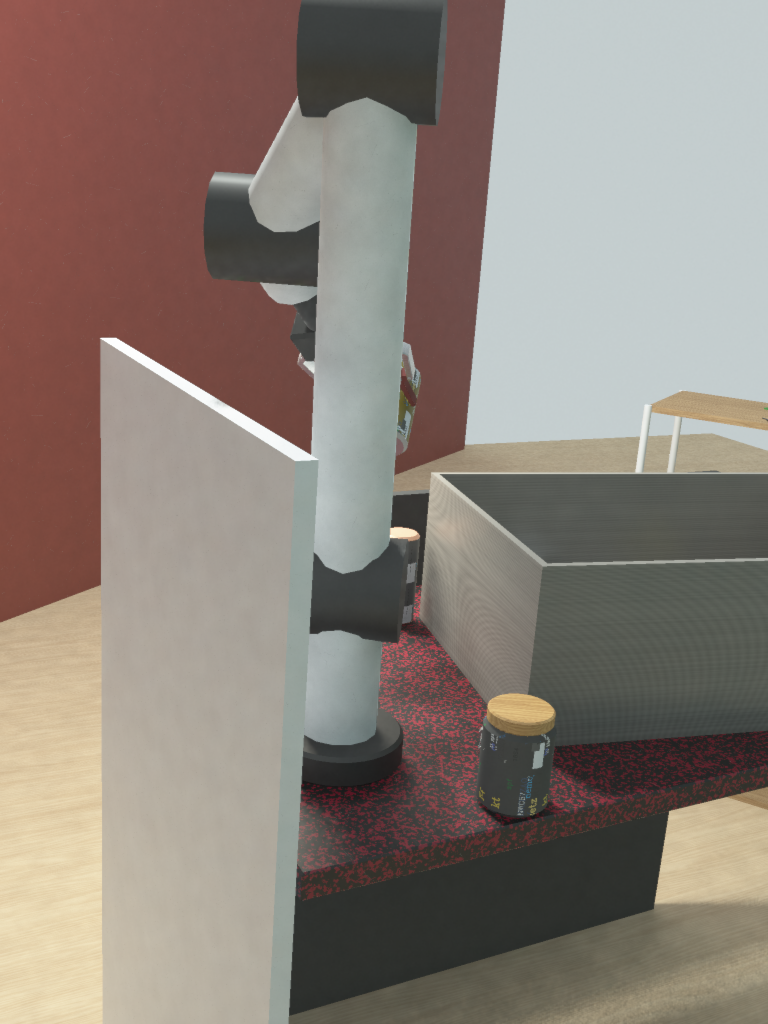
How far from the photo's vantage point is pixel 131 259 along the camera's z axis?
3755 millimetres

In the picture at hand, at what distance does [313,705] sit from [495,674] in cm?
27.0

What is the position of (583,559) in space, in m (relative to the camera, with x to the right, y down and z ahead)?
(0.300, 0.071, 1.662)

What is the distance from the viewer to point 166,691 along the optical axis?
1.260m

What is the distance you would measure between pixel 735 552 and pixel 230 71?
3029 millimetres

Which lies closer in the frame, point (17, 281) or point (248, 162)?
point (17, 281)

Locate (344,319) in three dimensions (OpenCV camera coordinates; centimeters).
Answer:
(-3.6, -17.7, 101.6)

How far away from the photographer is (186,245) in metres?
3.986

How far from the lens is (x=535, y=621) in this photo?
121.7 centimetres

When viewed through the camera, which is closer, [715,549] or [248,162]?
[715,549]

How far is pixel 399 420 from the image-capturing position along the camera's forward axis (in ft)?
4.488

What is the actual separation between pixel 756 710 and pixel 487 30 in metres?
5.130

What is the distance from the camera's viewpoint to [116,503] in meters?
1.415

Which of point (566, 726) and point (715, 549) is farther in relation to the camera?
point (715, 549)

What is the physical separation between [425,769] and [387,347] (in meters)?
0.465

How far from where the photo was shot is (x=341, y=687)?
1.146m

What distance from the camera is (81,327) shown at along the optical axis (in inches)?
142.36
